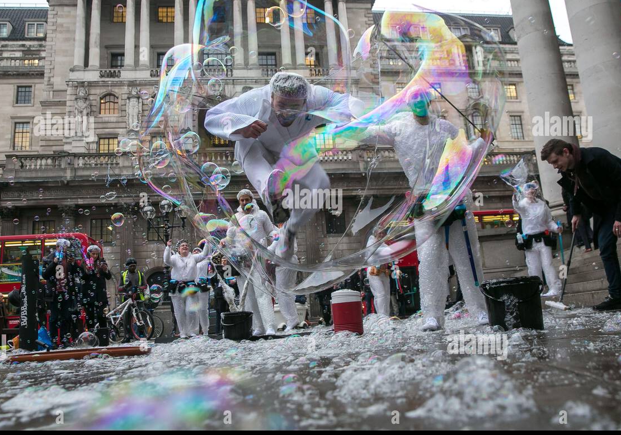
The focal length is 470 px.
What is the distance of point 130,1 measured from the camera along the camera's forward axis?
118 feet

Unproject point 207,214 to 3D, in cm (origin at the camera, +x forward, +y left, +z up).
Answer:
(425, 93, 2)

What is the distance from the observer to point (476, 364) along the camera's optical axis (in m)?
2.00

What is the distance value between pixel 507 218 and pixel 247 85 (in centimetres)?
2146

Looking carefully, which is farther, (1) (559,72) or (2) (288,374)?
(1) (559,72)

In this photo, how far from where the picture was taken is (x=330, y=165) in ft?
11.8

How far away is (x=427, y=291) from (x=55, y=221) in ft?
92.2

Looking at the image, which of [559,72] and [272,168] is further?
[559,72]

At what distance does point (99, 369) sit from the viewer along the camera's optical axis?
3.18 meters

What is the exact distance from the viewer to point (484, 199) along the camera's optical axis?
30.2 meters

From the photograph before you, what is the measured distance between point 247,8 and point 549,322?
13.4ft

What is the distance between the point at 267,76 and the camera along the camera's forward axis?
4.45 m

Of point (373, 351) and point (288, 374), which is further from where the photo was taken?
point (373, 351)

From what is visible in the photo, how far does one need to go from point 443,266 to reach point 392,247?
96cm

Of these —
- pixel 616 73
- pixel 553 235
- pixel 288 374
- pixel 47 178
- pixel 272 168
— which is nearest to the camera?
pixel 288 374

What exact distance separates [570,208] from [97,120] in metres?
33.8

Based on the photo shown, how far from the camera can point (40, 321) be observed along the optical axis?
28.1 ft

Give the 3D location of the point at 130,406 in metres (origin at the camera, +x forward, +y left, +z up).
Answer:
(1.74, 0.67, -0.71)

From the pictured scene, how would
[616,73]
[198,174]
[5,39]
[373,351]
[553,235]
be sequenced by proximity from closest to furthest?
[373,351]
[198,174]
[553,235]
[616,73]
[5,39]

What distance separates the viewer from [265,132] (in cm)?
348

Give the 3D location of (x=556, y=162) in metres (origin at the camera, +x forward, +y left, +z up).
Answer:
(5.08, -2.67, 0.60)

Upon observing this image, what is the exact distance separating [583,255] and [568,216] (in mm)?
5149

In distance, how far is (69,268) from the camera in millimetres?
9384
